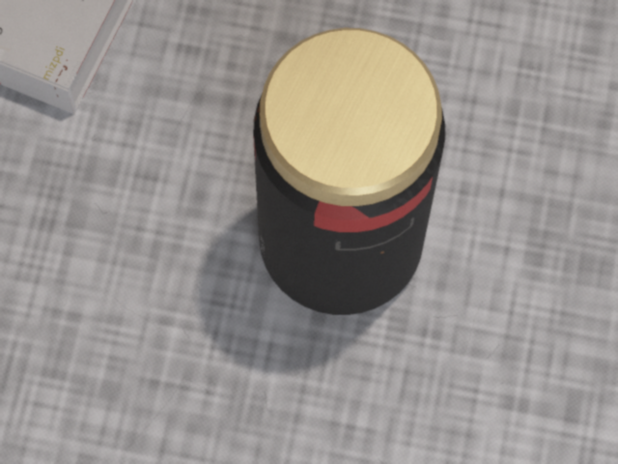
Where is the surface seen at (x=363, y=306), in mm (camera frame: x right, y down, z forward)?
(23, 31, 760)

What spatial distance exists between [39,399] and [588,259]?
24.3 cm

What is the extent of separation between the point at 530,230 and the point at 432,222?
4.3 cm

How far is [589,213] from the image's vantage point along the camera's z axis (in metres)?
0.791

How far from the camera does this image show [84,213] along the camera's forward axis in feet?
2.587

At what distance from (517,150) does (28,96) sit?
219 mm

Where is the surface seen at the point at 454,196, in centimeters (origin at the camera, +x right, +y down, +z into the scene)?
(6.4, -1.5, 79.3)

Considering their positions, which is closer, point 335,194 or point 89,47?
point 335,194

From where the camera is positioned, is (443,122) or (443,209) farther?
(443,209)

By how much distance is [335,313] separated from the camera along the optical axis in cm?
76.6

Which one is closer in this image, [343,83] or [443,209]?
[343,83]

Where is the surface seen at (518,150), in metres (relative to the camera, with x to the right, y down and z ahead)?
(0.092, -0.036, 0.800)

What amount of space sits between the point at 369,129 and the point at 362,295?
0.116 meters

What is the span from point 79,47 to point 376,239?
18.3 cm

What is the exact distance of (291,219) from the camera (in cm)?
67.7

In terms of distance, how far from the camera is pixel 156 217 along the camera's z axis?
78.8cm

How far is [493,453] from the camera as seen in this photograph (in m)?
0.755

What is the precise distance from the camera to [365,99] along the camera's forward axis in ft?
2.132

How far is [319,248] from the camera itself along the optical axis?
69.1cm

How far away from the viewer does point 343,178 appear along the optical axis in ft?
2.099

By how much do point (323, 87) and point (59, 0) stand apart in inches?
7.46
